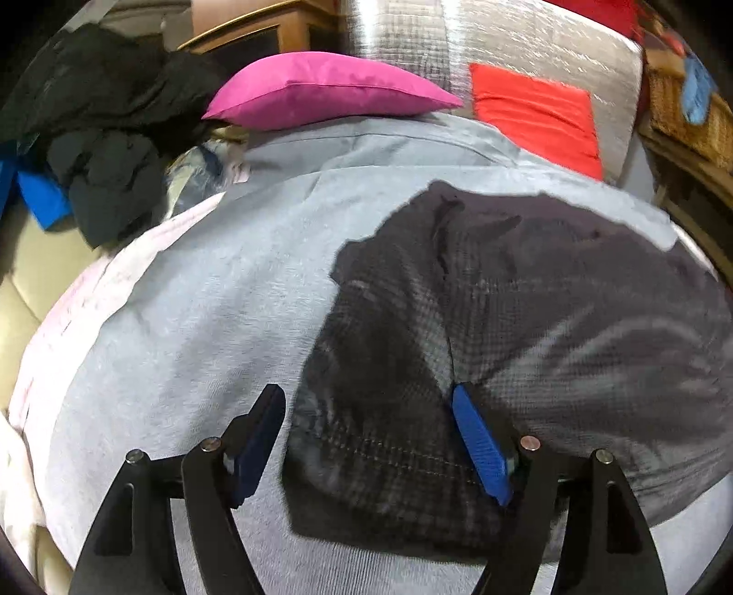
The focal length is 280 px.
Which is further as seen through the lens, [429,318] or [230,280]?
[230,280]

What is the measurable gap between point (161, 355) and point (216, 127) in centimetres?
43.3

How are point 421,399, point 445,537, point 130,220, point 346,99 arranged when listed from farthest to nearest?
point 346,99 > point 130,220 > point 421,399 > point 445,537

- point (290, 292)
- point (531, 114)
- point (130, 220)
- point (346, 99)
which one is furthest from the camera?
point (531, 114)

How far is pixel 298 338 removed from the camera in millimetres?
177

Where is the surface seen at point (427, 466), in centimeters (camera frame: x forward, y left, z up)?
(9.1, -2.3, -5.5)

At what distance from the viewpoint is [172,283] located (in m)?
0.247

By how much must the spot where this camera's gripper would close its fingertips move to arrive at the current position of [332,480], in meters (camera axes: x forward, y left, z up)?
(-0.038, 0.012, -0.027)

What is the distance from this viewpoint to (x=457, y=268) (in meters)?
0.154

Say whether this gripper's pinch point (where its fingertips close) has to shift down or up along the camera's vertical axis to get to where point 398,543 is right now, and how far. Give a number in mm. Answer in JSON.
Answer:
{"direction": "down", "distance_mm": 48}

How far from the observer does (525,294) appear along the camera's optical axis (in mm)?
138

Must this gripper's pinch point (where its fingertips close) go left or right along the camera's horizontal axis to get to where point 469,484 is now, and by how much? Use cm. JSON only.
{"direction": "right", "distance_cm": 3.8}

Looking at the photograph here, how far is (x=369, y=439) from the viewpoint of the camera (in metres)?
0.101

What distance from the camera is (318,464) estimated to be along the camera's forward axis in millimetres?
98

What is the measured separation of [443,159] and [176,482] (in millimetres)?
476

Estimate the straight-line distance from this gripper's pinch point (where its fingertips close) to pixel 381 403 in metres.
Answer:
0.023

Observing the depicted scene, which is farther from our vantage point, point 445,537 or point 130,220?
point 130,220

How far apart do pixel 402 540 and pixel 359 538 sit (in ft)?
0.053

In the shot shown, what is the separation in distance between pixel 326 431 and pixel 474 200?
21.7 cm

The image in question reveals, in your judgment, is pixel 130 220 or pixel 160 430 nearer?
pixel 160 430

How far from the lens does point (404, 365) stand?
0.118m

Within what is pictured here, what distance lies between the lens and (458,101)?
13.66 inches

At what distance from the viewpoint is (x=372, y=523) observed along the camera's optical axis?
3.24 inches

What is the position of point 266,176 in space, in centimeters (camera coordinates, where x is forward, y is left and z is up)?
(42.5, 17.0, 24.0)

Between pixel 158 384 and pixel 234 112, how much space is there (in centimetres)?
36.0

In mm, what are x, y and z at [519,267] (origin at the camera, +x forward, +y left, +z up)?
(153, -95, 30)

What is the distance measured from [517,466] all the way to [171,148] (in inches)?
22.60
